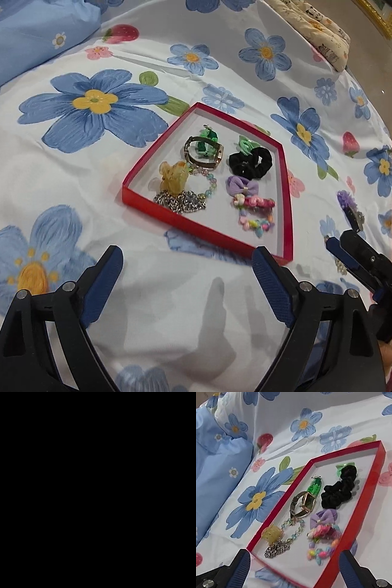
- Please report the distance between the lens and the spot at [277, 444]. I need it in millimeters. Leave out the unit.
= 647
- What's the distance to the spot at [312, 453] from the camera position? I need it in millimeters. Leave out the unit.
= 484
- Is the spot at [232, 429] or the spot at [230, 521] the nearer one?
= spot at [230, 521]
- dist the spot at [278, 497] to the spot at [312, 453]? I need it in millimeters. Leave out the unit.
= 177
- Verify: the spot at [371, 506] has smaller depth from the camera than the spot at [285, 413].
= yes
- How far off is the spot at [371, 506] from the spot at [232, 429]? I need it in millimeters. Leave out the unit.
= 807
